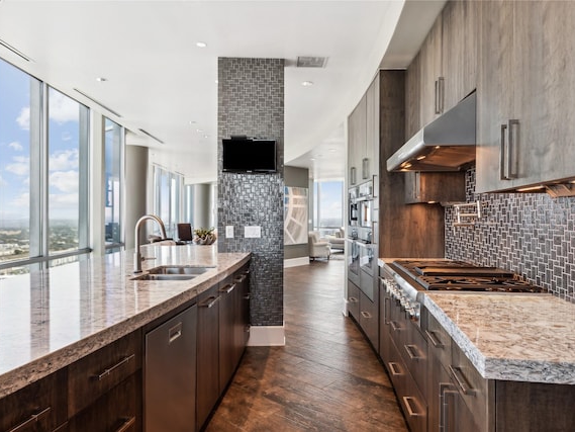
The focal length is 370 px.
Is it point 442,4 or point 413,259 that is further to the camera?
point 413,259

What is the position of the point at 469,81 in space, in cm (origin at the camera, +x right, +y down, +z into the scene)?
(90, -67, 180)

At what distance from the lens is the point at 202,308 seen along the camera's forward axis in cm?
203

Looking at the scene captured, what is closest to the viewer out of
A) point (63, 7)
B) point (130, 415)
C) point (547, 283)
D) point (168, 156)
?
point (130, 415)

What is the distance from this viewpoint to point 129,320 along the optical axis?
1251mm

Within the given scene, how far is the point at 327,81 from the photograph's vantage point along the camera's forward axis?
4.35m

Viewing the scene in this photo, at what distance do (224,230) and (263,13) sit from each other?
193cm

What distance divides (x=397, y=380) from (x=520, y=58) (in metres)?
1.92

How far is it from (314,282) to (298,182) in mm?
3788

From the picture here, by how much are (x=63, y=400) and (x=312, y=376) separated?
7.31ft

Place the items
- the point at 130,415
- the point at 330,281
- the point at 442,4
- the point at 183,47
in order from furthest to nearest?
the point at 330,281, the point at 183,47, the point at 442,4, the point at 130,415

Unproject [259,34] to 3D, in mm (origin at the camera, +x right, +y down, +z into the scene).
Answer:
(-245, -1577, 3210)

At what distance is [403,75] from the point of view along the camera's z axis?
3.19 metres

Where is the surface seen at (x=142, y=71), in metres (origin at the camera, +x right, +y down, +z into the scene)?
(-1.64, -1.64, 4.21)

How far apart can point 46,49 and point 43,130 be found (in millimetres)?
1568

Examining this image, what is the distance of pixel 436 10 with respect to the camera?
88.4 inches

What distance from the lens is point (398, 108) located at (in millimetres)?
3202

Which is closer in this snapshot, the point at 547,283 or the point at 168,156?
the point at 547,283

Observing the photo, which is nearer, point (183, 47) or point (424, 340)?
point (424, 340)

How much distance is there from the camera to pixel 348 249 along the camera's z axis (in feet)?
15.1

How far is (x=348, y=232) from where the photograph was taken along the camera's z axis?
4.64m

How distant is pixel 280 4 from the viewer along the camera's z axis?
2.73 metres

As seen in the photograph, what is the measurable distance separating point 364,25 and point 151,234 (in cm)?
847
